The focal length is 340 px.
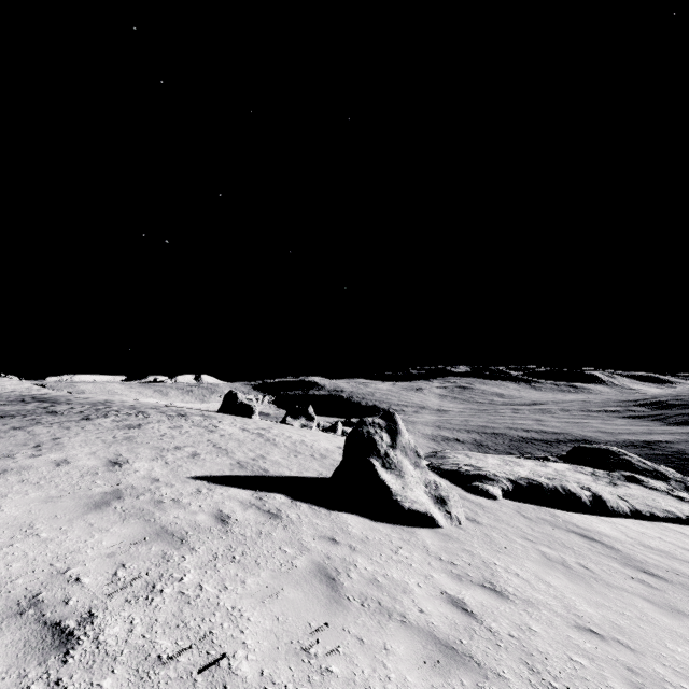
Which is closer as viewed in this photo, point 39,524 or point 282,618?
point 282,618

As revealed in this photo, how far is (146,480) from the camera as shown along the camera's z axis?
7.50 meters

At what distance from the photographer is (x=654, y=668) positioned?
465 cm

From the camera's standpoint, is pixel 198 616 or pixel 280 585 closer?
pixel 198 616

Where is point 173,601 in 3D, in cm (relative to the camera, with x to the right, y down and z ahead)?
(-193, 290, 390)

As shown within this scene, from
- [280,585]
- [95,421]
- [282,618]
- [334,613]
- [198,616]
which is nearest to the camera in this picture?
[198,616]

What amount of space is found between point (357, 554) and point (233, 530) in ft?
7.27

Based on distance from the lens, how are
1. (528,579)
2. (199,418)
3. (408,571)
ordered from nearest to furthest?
(408,571), (528,579), (199,418)

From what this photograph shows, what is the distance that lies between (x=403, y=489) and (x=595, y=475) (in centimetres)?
2040

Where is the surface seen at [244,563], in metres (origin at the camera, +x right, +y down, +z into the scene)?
(-1.44, 3.17, 4.98)

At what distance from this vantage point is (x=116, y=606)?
3.63 metres

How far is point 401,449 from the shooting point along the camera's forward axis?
36.0ft

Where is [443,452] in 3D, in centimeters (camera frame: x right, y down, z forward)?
(718, 789, 2512)

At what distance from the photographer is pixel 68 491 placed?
6.18 metres

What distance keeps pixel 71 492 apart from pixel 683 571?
14775mm

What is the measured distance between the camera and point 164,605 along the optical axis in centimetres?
380

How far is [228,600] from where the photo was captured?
4.12m

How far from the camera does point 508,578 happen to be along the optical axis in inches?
253

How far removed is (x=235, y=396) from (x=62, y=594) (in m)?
25.5

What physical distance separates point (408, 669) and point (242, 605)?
1.96 meters

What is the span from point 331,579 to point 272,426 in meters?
18.5

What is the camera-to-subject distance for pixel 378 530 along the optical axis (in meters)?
7.43
